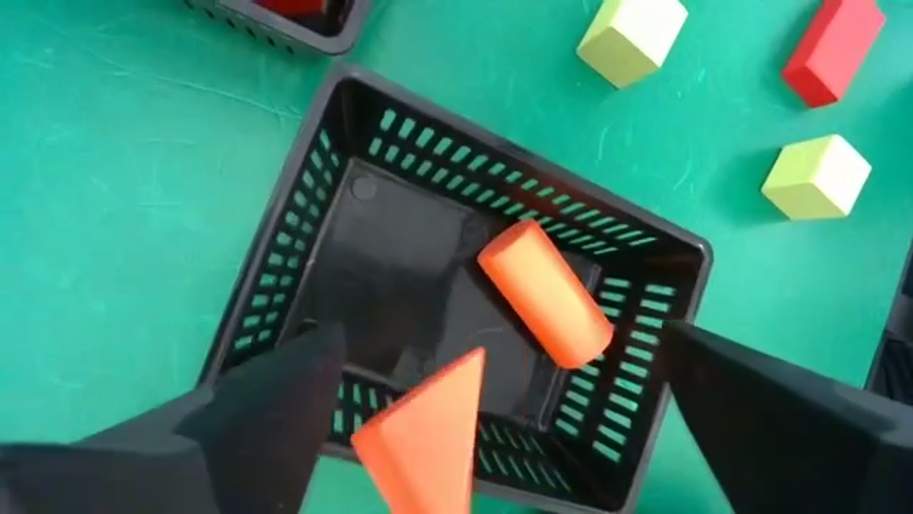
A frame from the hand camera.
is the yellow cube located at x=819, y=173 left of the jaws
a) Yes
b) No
b
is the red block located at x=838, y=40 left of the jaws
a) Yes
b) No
b
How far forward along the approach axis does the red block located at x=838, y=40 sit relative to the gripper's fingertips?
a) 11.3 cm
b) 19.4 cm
b
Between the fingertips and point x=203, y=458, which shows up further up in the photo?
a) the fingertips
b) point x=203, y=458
a
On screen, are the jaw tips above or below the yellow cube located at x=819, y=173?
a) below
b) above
a
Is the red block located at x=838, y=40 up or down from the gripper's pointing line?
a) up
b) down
a
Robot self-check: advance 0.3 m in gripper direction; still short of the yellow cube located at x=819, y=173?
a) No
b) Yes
a
